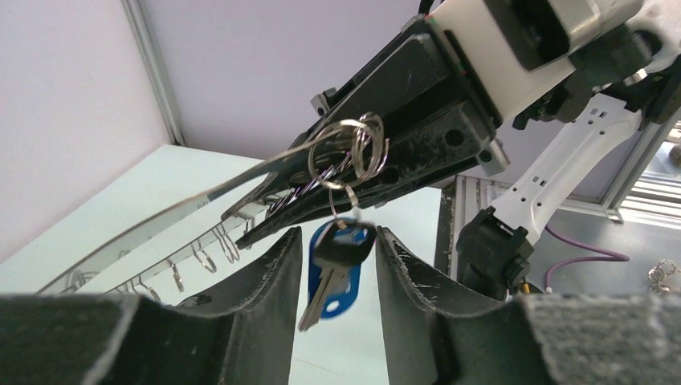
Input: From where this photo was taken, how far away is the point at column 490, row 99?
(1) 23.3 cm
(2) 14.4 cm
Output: 2
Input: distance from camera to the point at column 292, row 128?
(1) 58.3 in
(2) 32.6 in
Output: 2
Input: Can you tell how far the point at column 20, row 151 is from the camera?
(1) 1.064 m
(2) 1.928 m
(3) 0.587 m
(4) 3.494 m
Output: 3
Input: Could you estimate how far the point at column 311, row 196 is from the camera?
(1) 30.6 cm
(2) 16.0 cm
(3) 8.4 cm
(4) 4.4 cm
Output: 2
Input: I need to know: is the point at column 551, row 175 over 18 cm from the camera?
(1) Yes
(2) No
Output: 1
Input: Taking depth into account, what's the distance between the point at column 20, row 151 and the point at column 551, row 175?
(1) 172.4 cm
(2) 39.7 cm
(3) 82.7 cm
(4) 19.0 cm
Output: 3
